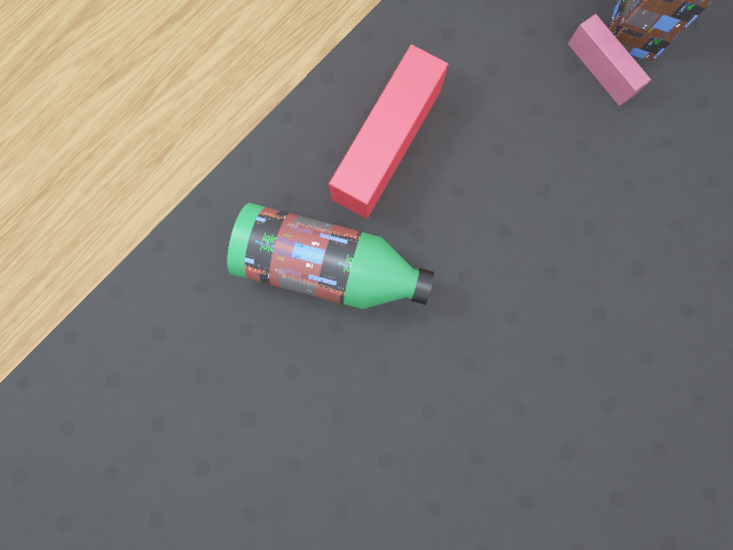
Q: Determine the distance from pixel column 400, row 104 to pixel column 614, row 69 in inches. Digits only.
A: 8
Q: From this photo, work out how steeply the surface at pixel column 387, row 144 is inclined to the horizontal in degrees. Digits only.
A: 0
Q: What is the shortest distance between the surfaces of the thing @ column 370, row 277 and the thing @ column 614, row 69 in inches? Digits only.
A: 10
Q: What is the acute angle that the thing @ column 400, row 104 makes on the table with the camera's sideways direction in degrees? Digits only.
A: 61
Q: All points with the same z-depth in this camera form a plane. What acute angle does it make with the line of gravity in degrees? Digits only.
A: 82
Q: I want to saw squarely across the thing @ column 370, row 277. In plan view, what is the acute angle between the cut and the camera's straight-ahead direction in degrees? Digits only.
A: 15
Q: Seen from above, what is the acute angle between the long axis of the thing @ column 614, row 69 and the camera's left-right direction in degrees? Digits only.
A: 54
